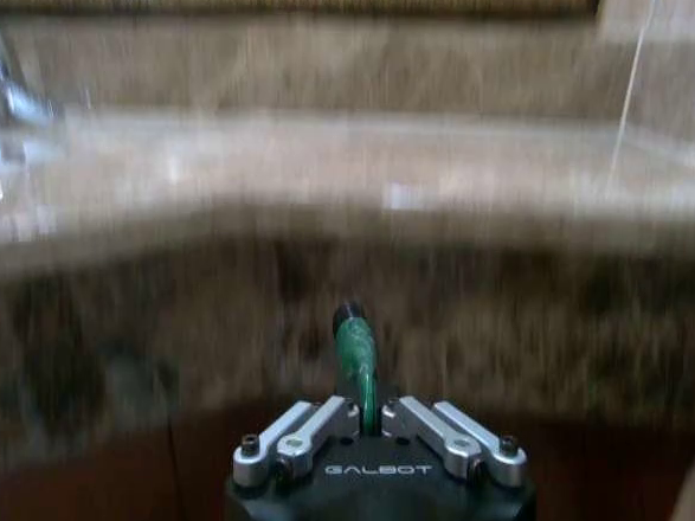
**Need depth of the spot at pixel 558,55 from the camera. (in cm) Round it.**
68 centimetres.

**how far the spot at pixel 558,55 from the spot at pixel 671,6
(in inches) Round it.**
6 inches.

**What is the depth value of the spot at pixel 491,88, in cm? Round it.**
70 centimetres.

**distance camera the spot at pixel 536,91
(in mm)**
699 millimetres.

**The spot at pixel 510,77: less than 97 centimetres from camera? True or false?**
True.

